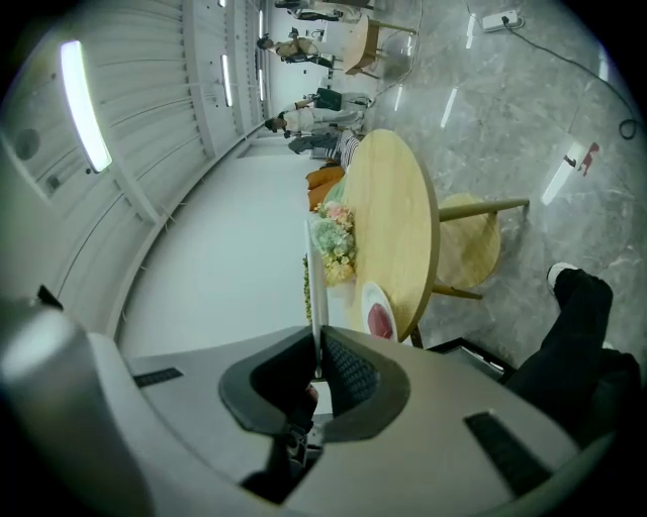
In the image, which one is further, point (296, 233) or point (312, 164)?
point (312, 164)

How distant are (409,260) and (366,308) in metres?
0.176

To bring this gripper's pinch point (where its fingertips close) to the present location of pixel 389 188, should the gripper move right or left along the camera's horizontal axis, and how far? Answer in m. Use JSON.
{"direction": "right", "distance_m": 0.128}

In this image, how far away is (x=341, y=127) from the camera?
1.813 metres

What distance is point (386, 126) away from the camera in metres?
1.321

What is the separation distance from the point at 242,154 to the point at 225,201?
1956mm

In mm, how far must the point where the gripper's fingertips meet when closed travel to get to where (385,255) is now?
216

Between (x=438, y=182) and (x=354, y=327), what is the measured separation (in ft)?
3.415

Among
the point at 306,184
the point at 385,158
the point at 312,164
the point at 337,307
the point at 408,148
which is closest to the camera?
the point at 408,148

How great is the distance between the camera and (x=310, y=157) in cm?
260.1

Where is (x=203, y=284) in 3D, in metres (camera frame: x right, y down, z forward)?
(-1.011, 0.249, 1.099)

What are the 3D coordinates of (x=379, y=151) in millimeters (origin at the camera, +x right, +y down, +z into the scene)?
(119, -216, 274)

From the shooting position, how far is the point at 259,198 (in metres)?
1.799

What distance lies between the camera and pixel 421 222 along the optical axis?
6.84 inches

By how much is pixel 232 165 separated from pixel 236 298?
8.829 ft

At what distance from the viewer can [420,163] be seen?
16.8 centimetres

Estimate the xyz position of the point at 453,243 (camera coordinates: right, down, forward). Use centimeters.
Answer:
(52.9, -4.5, 50.7)

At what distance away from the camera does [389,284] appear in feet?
0.839

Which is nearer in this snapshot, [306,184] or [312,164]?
[306,184]

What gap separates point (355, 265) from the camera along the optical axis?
46.7 cm

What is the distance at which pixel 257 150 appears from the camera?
306.5cm

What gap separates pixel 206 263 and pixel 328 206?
1.322 m

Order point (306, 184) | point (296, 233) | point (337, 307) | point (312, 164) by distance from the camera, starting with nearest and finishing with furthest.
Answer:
point (337, 307) < point (296, 233) < point (306, 184) < point (312, 164)

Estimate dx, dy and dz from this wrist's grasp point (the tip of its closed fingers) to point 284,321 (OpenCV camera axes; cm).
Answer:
(-25.8, 41.2, 89.4)

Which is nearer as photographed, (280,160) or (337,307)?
(337,307)

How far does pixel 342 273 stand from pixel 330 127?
7.459 feet

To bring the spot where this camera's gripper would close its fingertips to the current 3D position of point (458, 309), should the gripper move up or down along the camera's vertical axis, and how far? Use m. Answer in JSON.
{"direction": "down", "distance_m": 0.268}
